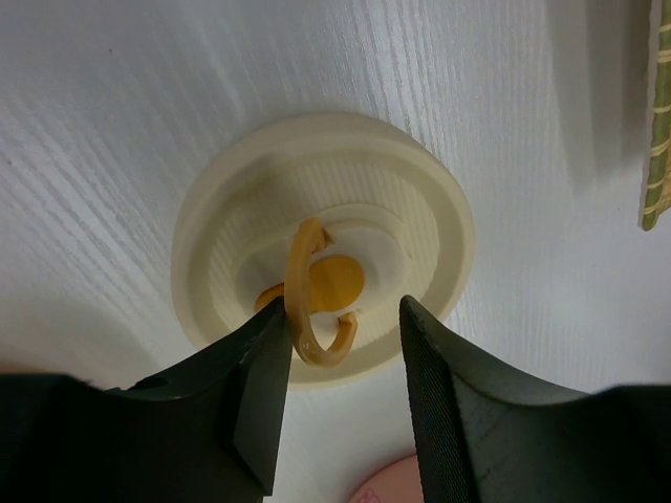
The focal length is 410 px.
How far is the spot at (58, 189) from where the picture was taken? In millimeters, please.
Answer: 127
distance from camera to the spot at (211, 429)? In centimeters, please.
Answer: 6.3
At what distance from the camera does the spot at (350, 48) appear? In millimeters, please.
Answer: 128
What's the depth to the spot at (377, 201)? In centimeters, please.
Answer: 14.9
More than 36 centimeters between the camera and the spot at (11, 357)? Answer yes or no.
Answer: No.
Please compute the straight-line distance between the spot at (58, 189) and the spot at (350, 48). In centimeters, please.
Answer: 10.2
